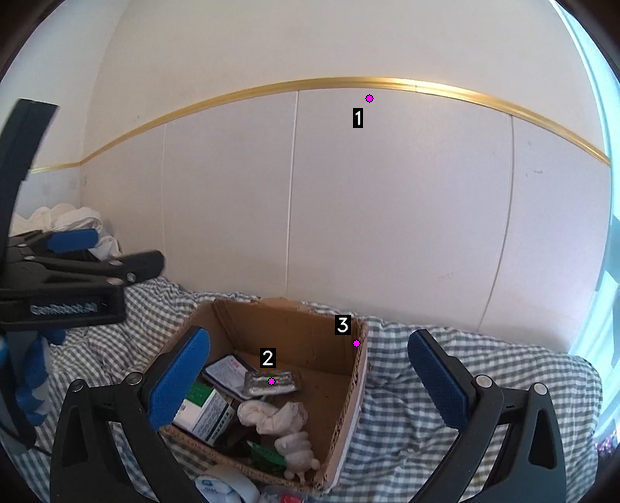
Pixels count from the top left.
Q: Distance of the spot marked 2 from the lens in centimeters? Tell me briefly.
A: Around 34 centimetres.
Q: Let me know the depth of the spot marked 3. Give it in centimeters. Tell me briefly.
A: About 31 centimetres.
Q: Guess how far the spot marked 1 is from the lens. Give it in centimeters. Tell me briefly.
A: About 30 centimetres.
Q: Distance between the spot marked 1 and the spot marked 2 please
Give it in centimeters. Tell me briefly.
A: They're about 48 centimetres apart.
